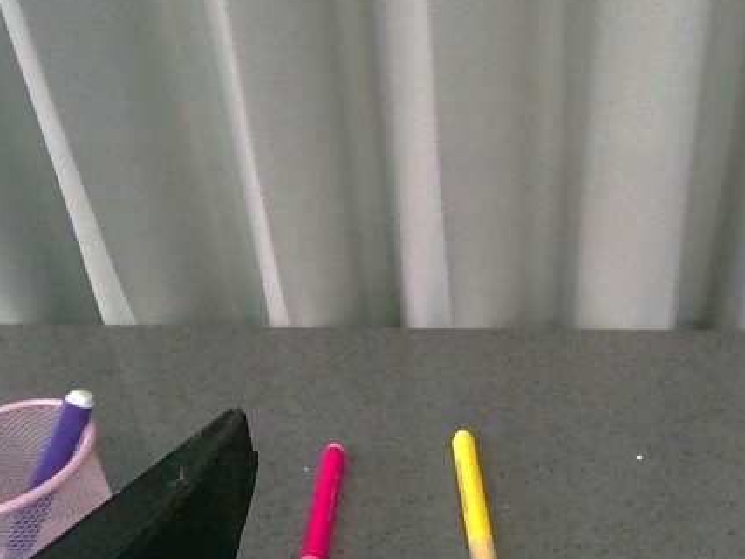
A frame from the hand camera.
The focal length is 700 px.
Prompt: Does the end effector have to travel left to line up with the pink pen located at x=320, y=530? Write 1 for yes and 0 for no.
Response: 1

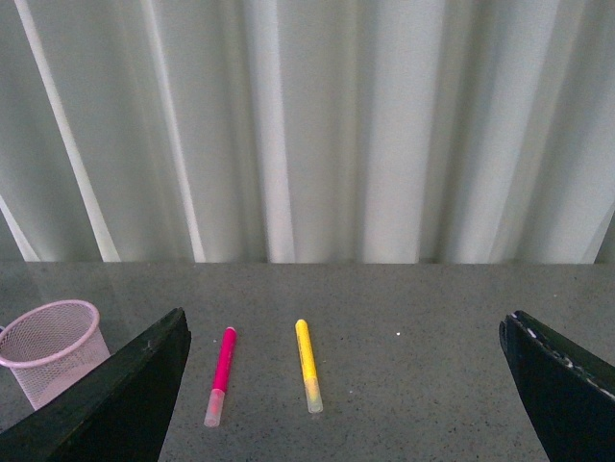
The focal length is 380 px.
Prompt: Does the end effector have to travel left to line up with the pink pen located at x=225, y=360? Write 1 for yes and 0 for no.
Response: 1

